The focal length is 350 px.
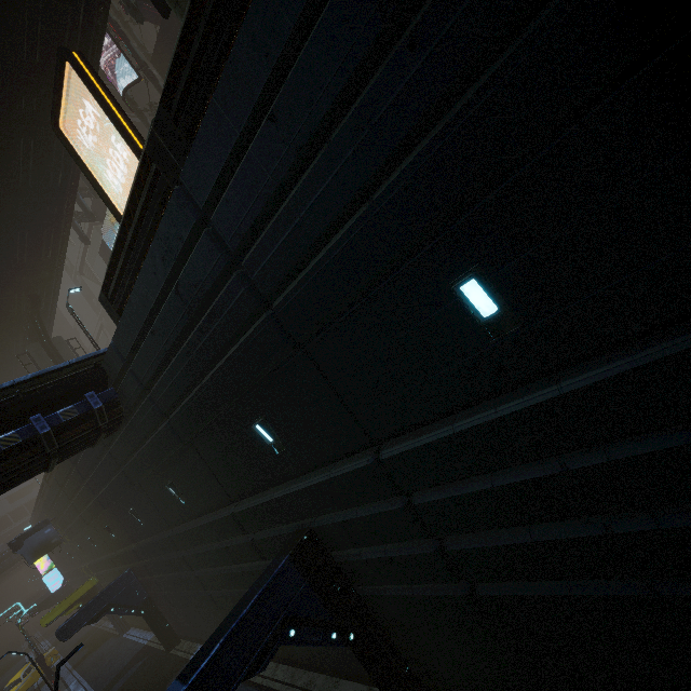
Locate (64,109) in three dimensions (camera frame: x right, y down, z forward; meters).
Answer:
(-8.28, -6.95, 10.17)

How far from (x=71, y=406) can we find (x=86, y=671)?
2782 cm

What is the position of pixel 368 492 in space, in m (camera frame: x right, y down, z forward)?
(0.43, 2.73, 6.40)

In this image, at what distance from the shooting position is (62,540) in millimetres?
26203

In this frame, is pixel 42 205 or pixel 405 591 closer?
pixel 405 591

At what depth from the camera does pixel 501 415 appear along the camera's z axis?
176 inches

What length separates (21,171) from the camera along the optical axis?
15930 mm

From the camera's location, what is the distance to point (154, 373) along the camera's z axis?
922 cm

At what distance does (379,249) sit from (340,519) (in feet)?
18.3

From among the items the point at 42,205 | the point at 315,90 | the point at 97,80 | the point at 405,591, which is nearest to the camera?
the point at 315,90

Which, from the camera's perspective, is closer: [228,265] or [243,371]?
[228,265]

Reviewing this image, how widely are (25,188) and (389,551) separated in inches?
883

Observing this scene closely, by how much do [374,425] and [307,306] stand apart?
236 cm

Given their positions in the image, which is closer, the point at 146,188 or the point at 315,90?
the point at 315,90

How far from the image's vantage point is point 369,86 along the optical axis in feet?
12.8

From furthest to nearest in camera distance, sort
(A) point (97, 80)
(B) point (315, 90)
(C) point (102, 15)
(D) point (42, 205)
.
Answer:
(D) point (42, 205) → (C) point (102, 15) → (A) point (97, 80) → (B) point (315, 90)

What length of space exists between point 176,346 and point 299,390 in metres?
3.59

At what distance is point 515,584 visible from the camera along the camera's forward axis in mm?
5492

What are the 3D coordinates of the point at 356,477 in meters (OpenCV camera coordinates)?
(0.21, 2.46, 6.42)

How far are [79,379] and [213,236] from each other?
7459mm

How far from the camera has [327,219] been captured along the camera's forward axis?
4.78 m

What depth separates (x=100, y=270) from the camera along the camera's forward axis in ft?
136

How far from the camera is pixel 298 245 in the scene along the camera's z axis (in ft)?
17.0
